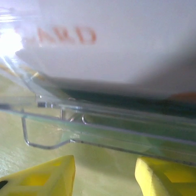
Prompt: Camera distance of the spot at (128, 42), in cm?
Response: 7.8 centimetres

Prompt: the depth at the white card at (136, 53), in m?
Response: 0.078 metres

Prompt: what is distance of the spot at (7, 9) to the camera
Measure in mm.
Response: 95 millimetres

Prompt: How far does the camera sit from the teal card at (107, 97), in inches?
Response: 3.5 inches

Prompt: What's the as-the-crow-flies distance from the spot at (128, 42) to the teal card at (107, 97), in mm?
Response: 31 millimetres

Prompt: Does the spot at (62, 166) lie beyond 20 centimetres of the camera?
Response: no

